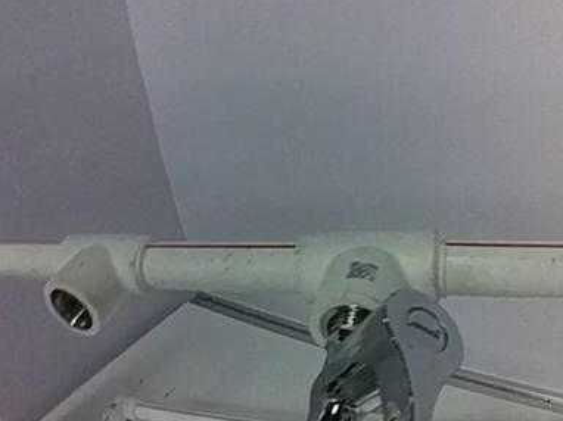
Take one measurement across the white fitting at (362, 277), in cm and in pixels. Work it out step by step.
True size ≈ 4.2 cm
Edge pixels: (311, 312), (394, 256)
Size in the image = √((394 - 311)² + (312 - 256)²) = 100 px
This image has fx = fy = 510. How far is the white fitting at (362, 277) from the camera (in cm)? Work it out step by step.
Depth = focal length · true size / size in the image = 510 · 4.2 / 100 = 21.4 cm
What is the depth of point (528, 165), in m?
0.521
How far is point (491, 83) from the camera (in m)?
0.499
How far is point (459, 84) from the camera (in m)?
0.519
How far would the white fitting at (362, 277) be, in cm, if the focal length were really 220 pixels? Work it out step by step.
Depth = focal length · true size / size in the image = 220 · 4.2 / 100 = 9.2 cm
